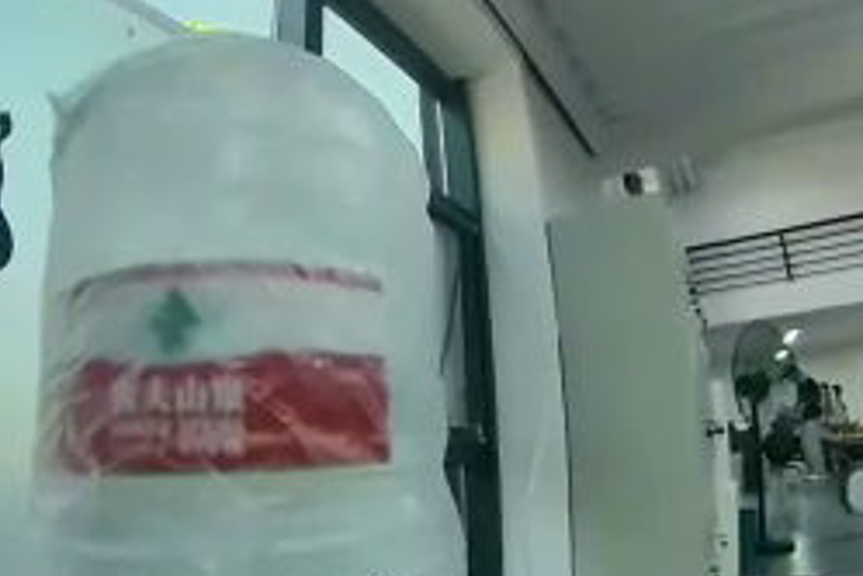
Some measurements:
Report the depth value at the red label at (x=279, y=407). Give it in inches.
Approx. 9.4 inches.
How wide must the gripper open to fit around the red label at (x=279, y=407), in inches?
Approx. 2.0 inches.
